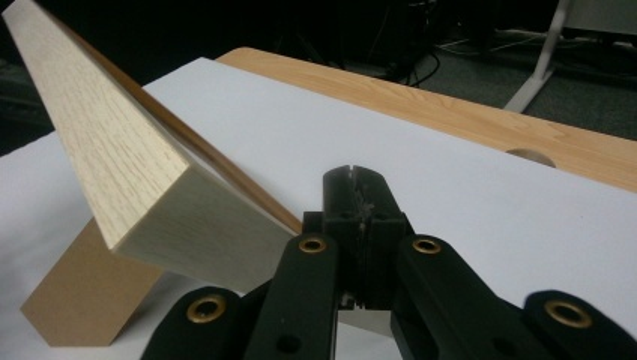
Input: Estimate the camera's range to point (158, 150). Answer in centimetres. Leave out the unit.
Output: 7.0
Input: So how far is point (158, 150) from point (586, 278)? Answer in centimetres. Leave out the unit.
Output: 27.4
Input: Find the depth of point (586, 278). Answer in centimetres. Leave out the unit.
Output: 22.0
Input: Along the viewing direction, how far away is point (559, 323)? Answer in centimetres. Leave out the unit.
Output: 5.1
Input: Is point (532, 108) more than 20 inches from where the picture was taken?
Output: yes
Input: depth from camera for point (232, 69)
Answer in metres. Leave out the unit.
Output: 0.541
